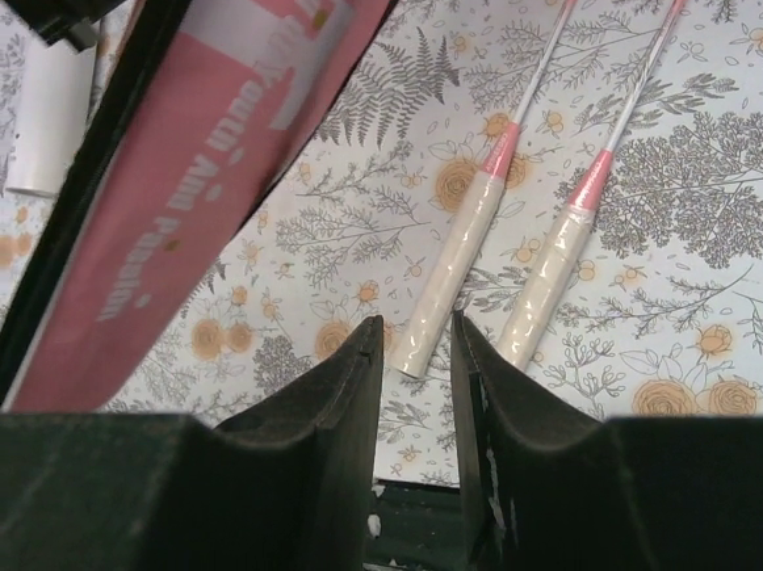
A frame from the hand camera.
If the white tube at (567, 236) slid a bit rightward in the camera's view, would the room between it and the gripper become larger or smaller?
larger
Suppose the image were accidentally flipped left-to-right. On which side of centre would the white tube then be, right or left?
left
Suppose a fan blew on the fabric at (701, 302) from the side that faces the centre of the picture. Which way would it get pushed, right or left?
right
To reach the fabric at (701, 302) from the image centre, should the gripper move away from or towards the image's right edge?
towards
